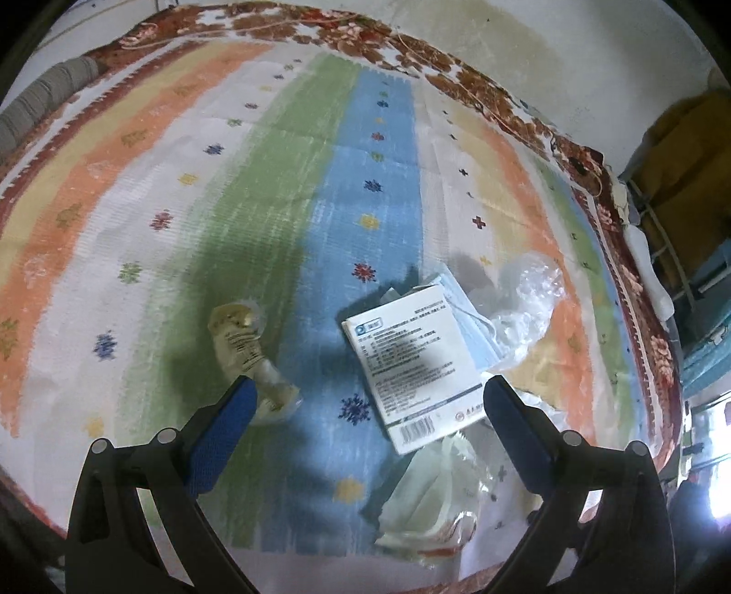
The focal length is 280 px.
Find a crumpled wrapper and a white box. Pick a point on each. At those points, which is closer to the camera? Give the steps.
Crumpled wrapper: pixel (249, 354), depth ~ 14.6 cm
White box: pixel (407, 366), depth ~ 17.8 cm
Compare the depths: 14.6 < 17.8
Answer: crumpled wrapper
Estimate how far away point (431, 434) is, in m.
0.165
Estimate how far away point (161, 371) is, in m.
0.144
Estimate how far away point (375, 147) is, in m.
0.334
